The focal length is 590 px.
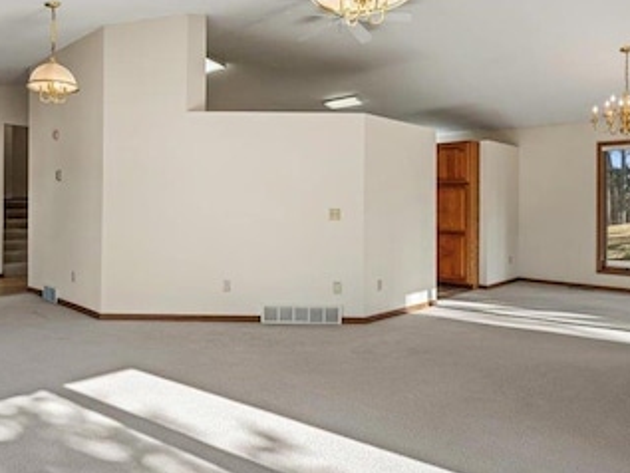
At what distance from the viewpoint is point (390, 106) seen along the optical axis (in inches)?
367

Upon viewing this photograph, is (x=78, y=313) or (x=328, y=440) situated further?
(x=78, y=313)

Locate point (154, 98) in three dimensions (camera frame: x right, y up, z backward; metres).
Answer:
(-1.72, 1.47, -6.03)

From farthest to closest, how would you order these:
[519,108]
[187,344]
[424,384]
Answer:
[519,108]
[187,344]
[424,384]

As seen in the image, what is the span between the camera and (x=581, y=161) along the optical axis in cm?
951

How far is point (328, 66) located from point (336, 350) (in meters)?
4.38

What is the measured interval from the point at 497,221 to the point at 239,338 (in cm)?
554

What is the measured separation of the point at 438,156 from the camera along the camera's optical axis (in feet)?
31.0

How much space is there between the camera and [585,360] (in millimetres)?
5100

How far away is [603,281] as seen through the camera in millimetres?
9405

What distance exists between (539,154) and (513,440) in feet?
24.5

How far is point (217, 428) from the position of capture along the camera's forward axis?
11.0 feet

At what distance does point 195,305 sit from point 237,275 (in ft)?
1.79

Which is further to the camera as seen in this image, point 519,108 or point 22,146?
point 22,146

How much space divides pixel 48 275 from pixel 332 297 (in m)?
3.64

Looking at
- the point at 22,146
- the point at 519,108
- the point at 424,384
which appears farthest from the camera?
the point at 22,146

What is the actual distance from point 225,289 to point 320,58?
3.45 meters

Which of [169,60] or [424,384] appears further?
[169,60]

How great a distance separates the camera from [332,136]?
6323 mm

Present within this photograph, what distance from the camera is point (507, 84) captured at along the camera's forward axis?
8.12 metres

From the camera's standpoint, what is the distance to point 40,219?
736 cm

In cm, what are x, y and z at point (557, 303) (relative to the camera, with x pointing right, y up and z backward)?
(311, -84, -806)

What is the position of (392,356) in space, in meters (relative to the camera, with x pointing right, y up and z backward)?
(0.62, -0.99, -5.08)
